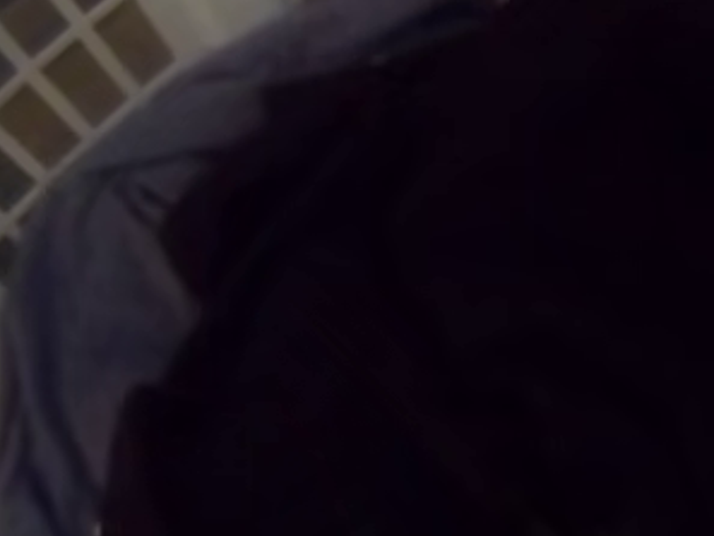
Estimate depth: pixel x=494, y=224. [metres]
0.190 metres.

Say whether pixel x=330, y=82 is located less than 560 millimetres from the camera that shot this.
Yes.

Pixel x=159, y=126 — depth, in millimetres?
269 millimetres.

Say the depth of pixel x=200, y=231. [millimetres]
227 millimetres.

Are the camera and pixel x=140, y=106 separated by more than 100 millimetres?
Yes.

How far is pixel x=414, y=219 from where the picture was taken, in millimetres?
197 millimetres.

